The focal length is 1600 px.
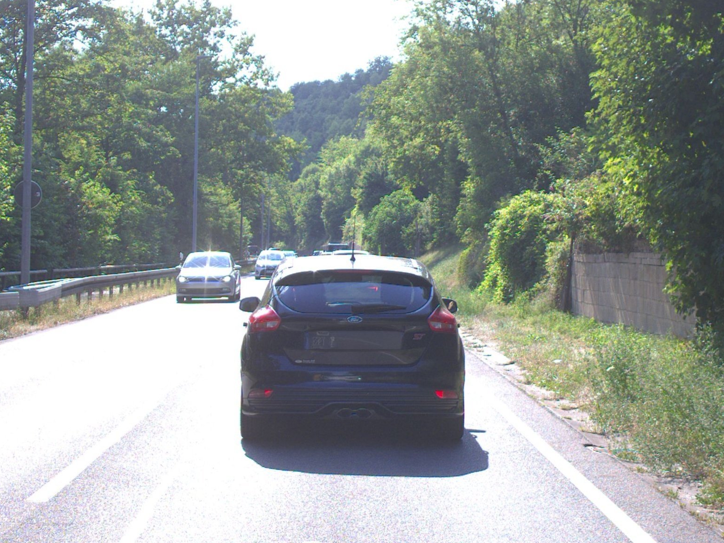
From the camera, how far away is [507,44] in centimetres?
5526

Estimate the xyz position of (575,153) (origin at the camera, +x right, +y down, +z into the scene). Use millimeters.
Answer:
(6433, -3513, 48132)

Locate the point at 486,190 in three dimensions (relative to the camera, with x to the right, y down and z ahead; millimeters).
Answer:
(4865, -3121, 62307)

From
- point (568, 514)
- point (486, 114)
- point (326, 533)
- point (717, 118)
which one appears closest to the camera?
point (326, 533)

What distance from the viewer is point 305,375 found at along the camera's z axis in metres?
11.8

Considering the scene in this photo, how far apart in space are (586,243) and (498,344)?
24.3 ft

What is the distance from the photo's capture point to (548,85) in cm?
5443

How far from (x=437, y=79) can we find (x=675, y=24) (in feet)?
130

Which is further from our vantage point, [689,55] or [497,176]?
[497,176]

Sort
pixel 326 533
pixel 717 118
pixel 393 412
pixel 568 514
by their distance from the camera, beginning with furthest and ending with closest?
1. pixel 717 118
2. pixel 393 412
3. pixel 568 514
4. pixel 326 533

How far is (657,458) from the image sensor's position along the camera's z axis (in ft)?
37.4

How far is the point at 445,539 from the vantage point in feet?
27.9

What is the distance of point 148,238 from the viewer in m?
72.9

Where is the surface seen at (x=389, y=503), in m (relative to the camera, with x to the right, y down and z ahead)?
(0.16, 1.39, 9.62)

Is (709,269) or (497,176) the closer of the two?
(709,269)

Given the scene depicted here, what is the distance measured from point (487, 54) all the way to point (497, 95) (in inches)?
74.1

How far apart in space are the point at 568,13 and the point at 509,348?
33181 mm

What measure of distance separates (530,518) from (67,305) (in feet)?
90.2

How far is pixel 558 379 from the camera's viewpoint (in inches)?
728

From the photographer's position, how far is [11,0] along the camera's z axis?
59131 millimetres

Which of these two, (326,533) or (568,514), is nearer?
(326,533)

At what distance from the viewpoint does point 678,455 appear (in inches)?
447

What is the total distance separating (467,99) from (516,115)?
8.28 feet
